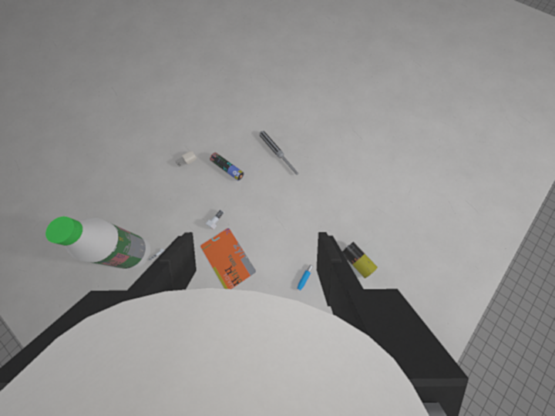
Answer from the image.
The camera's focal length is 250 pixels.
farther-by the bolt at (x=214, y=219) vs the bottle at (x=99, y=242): 11 cm
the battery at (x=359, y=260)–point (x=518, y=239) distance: 26 cm
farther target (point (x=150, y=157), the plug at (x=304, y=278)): point (x=150, y=157)
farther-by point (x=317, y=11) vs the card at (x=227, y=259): 19 cm
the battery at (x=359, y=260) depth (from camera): 37 cm
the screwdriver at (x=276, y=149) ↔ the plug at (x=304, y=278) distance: 22 cm
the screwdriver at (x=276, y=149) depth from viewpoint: 45 cm
